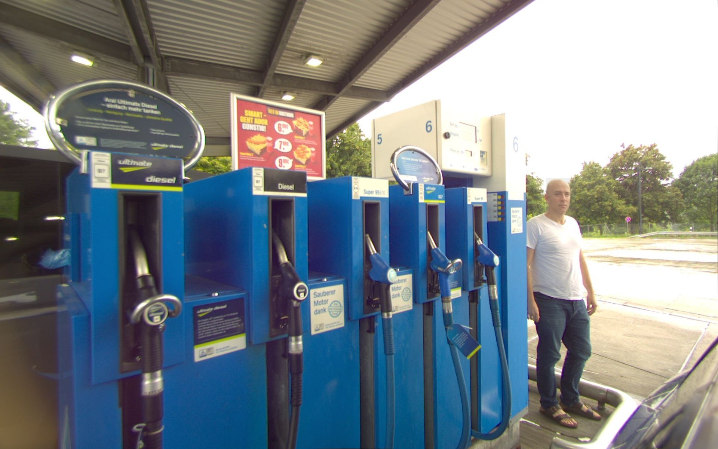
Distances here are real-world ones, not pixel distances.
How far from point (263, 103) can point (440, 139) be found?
935mm

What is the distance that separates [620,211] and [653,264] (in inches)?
1624

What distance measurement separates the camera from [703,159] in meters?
49.3

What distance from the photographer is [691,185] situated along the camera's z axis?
163 feet

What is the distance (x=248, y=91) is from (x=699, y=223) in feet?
215

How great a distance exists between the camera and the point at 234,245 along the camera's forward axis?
2.38 metres

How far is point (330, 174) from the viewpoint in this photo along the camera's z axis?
1610 millimetres

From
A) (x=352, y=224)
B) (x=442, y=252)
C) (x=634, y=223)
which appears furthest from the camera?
(x=634, y=223)

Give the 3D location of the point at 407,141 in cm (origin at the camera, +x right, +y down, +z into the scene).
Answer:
(29, -41, 203)

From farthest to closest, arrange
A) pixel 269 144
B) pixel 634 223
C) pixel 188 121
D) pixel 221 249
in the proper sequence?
pixel 634 223 → pixel 221 249 → pixel 269 144 → pixel 188 121

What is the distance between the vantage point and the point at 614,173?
163 feet

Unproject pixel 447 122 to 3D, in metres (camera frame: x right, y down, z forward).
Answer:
(0.45, -0.46, 1.80)

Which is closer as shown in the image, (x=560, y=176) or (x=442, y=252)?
(x=560, y=176)

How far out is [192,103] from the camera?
1.07 m

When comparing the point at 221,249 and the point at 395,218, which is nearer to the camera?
the point at 395,218

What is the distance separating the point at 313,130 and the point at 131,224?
833mm

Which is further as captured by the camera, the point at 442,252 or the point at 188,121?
the point at 442,252

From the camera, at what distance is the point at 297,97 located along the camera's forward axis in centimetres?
138

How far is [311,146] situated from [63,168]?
4.73 ft

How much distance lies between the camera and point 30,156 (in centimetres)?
188

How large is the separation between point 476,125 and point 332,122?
0.87 meters

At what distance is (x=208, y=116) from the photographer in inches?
40.7

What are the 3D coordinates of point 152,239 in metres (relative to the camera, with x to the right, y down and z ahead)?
(-0.75, 0.07, 1.37)
